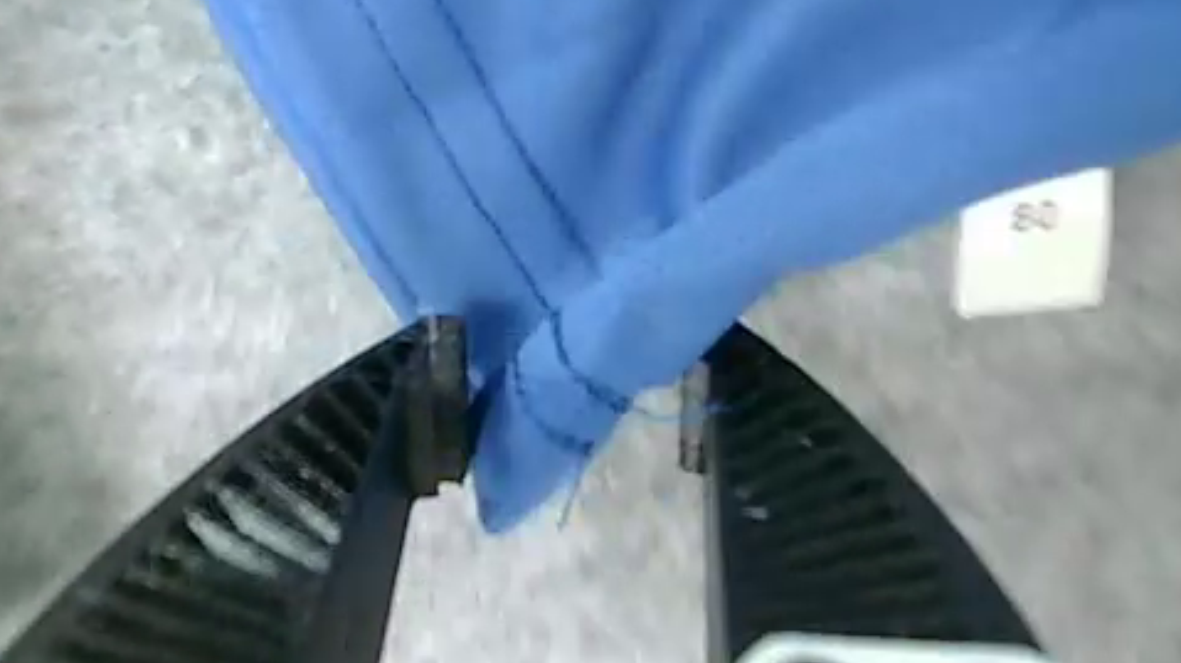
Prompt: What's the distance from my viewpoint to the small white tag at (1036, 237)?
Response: around 13.1 cm

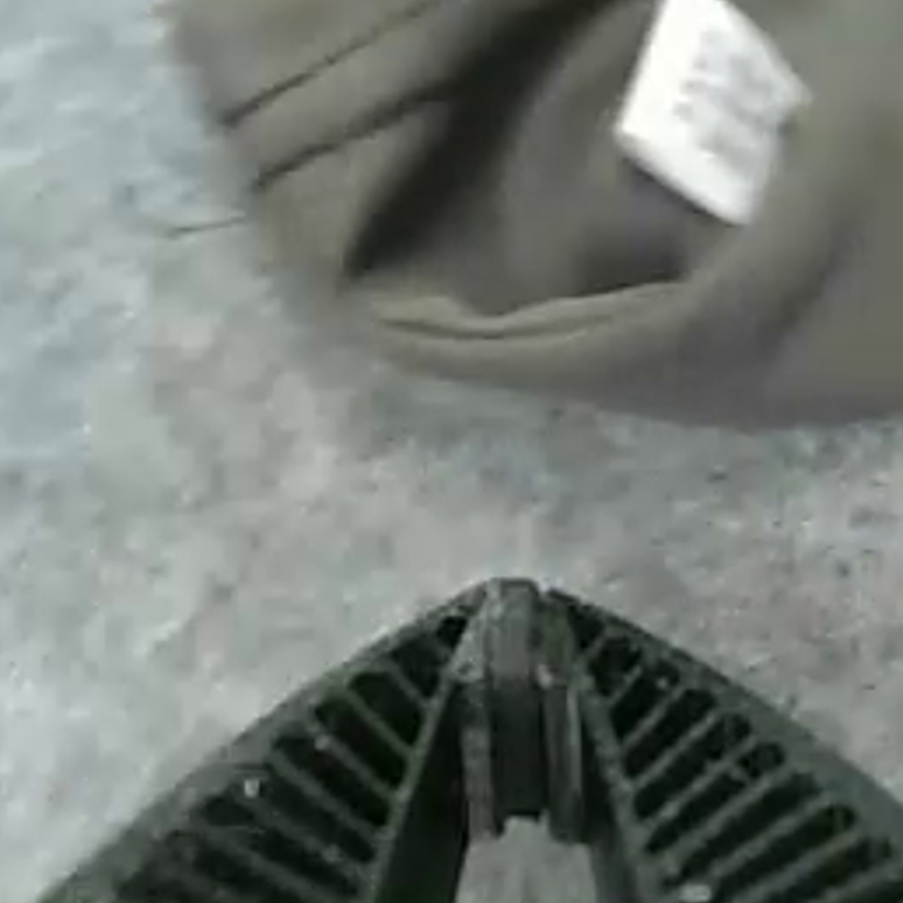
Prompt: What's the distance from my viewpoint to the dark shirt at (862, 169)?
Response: around 13.1 cm

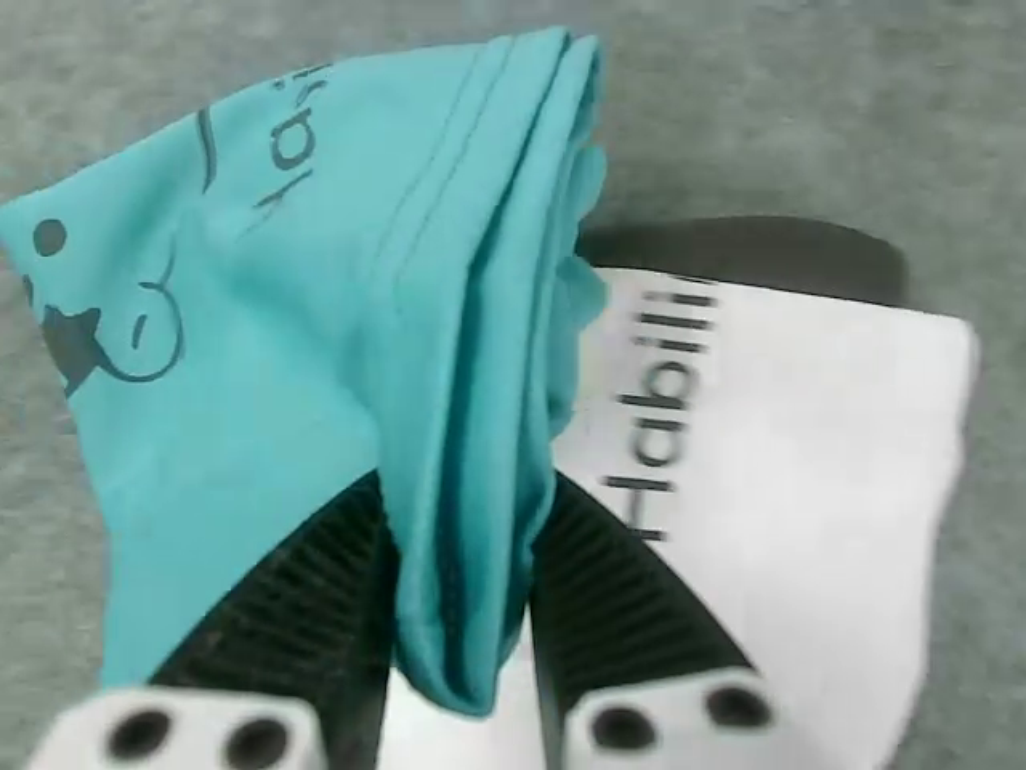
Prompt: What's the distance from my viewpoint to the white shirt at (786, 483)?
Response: around 23.8 cm

